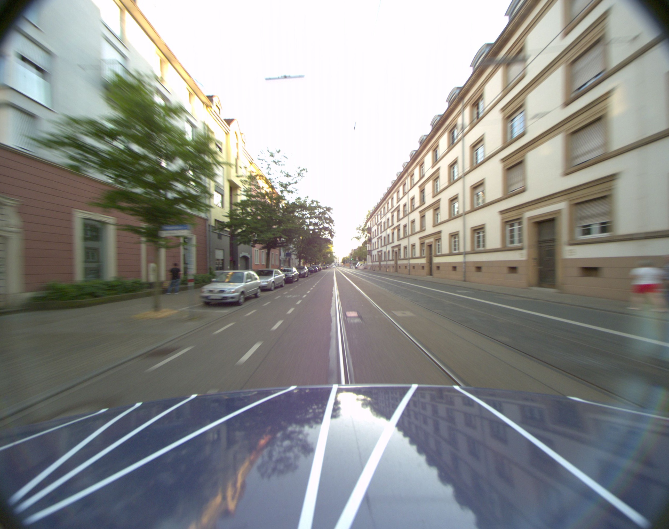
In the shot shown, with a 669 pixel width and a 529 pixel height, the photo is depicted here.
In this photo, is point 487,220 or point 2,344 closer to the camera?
point 2,344

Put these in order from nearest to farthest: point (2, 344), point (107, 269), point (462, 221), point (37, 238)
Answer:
1. point (2, 344)
2. point (37, 238)
3. point (107, 269)
4. point (462, 221)

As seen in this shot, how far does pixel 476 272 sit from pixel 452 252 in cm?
418

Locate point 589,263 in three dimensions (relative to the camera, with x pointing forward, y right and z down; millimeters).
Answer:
(9807, 10586, -171)

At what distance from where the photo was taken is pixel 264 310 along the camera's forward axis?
9.27 metres

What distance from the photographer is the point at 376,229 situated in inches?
2329

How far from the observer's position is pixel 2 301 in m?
7.55

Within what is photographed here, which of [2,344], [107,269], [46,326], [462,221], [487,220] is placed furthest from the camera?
[462,221]

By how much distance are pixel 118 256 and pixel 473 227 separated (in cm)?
2227

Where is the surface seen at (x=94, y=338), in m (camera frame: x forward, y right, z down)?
(5.73, -5.90, 1.73)

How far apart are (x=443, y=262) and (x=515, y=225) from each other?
8.73 meters

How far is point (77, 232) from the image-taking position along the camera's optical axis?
9.61 metres

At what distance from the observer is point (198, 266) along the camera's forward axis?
18.2 meters

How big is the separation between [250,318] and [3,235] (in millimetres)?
8161

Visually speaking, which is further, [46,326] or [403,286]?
[403,286]

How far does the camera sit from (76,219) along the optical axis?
9.62 metres

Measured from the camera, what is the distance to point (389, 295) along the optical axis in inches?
493

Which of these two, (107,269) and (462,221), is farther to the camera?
(462,221)

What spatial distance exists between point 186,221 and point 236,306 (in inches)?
155

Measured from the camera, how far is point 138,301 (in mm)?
10972

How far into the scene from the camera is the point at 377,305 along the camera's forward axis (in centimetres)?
933

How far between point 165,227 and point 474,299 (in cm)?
1255

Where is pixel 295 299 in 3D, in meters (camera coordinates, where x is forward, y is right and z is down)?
(11.82, -2.05, 1.64)
